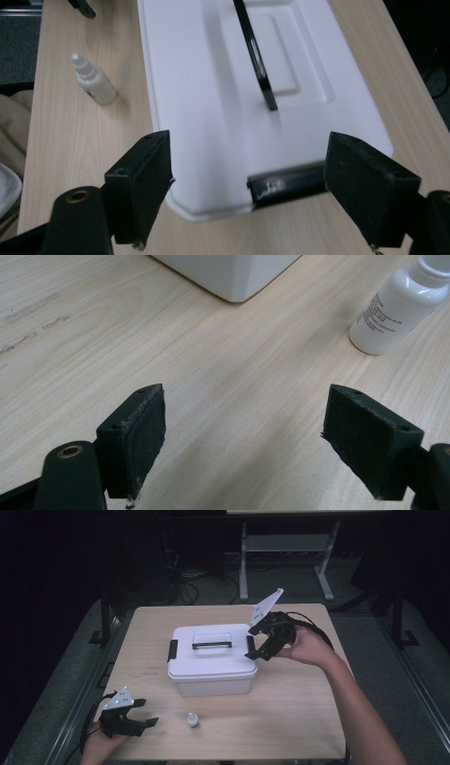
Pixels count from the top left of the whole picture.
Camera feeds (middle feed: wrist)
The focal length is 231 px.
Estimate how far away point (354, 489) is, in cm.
12.5
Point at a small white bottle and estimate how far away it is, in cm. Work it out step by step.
Position in the image: (398, 313)
Opposite edges: (385, 282), (421, 321)
Size in the image = sqrt((421 - 385)^2 + (321 - 282)^2) = 53 px
Physical size: about 3.1 cm
Distance = focal length * physical size / size in the image = 231 * 3.1 / 53 = 13.5 cm
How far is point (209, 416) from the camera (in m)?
0.139
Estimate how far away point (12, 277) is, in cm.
18.4
